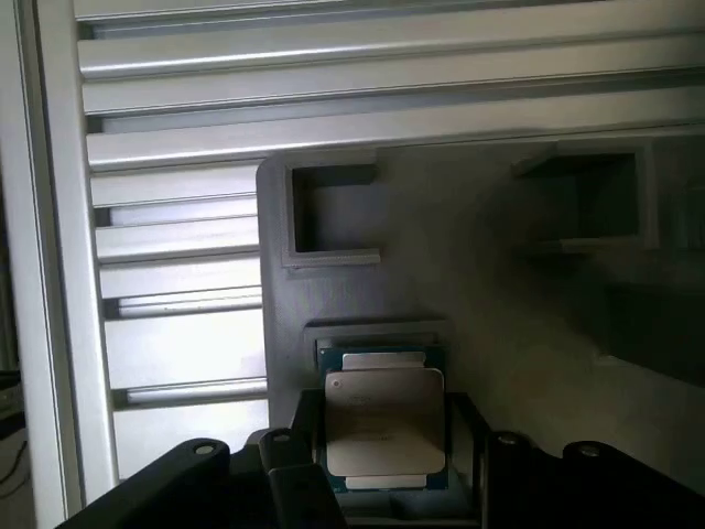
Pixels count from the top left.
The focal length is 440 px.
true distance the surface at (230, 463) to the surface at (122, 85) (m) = 0.160
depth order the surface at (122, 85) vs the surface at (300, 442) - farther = surface at (122, 85)
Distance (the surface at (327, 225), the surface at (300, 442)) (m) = 0.094
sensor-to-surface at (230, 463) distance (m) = 0.101
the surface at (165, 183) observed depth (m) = 0.180
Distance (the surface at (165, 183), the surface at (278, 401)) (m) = 0.101
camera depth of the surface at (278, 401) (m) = 0.175
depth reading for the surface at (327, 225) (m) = 0.176
